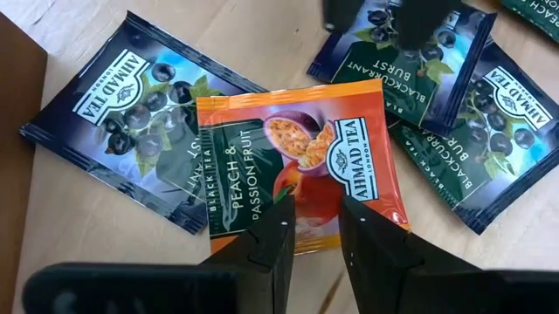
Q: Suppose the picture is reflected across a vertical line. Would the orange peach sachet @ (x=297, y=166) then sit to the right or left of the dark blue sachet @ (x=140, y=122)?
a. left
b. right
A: a.
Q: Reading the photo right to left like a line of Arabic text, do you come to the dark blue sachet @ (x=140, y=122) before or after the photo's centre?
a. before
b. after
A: b.
